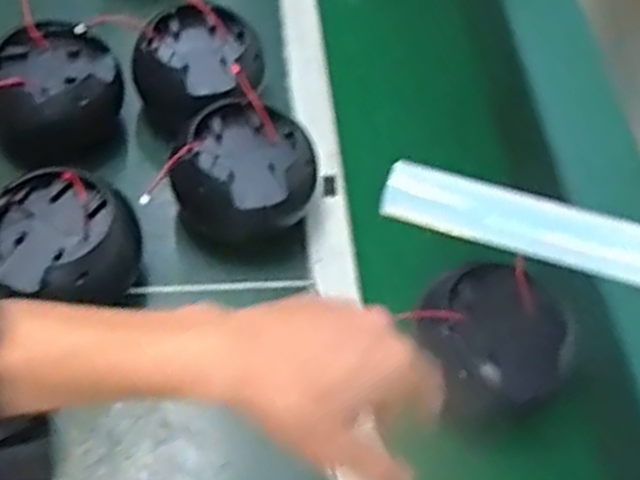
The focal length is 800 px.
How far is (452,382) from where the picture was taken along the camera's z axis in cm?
61.8

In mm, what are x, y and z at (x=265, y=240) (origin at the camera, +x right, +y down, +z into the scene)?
(-49, 0, 721)

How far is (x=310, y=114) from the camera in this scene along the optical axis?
83.6 centimetres

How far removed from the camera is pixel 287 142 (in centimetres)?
71.3

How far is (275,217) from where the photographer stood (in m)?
0.710

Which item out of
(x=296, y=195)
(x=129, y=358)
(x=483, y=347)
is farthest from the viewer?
(x=296, y=195)

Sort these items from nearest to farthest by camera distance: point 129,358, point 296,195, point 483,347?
point 129,358, point 483,347, point 296,195

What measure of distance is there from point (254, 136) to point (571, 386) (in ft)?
1.106

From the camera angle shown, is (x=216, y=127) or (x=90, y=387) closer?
(x=90, y=387)

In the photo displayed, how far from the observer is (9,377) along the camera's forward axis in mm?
335

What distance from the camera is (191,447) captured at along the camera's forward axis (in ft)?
2.062

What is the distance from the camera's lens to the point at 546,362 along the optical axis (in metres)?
0.615

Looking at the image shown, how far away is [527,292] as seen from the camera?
0.640 metres

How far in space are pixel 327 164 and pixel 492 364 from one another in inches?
10.80

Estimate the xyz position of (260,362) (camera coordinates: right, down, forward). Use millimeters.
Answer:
(-28, 57, 374)

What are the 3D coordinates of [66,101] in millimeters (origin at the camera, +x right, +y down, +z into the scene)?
(-228, -125, 713)

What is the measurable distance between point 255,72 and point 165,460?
366mm

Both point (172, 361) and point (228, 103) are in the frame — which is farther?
point (228, 103)

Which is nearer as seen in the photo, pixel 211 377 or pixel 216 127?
pixel 211 377

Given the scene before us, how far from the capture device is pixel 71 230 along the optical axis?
0.644m

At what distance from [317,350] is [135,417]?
301mm

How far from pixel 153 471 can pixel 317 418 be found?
0.934 ft

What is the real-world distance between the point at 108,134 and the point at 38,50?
4.10 inches
